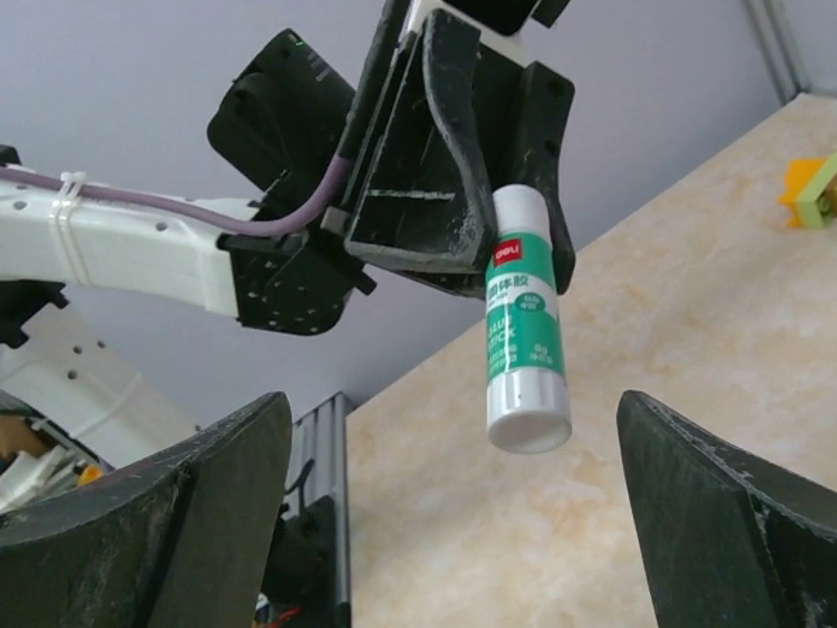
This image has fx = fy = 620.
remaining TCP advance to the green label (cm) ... 2.1
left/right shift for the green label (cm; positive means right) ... 1.7
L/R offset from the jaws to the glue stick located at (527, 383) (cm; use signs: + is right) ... 1.6
